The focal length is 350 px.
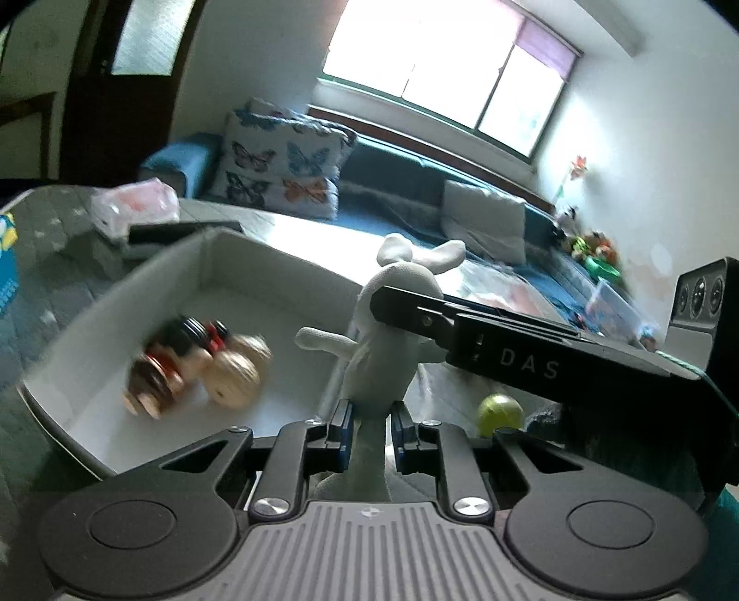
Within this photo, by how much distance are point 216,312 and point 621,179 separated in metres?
2.585

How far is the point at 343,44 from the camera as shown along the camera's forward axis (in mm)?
1915

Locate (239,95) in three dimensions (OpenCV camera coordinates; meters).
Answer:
(-0.728, -1.253, 1.469)

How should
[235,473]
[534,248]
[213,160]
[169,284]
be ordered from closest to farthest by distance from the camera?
[235,473]
[169,284]
[213,160]
[534,248]

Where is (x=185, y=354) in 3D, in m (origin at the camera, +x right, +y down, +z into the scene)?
(-0.139, 0.022, 0.228)

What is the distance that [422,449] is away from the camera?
3.80 inches

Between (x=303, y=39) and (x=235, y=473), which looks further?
(x=303, y=39)

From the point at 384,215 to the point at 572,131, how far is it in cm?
194.3

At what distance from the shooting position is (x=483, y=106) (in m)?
2.369

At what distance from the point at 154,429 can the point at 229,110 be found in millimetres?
1910

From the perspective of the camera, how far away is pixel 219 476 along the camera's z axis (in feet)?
0.221

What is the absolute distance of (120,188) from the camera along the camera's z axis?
349mm

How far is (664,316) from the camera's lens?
1.469m

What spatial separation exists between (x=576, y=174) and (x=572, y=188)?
0.477 ft

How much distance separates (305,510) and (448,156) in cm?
244.8

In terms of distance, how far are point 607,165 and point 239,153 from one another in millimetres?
2425

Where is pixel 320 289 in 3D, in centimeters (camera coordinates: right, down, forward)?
(-5.5, -3.8, 35.8)

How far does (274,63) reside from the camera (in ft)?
4.598

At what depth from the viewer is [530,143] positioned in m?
2.617

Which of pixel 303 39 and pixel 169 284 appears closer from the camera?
pixel 169 284

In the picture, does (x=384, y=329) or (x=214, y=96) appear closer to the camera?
(x=384, y=329)

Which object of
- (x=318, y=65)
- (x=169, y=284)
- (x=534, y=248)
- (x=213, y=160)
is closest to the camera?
(x=169, y=284)

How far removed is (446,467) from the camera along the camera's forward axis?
7.6cm
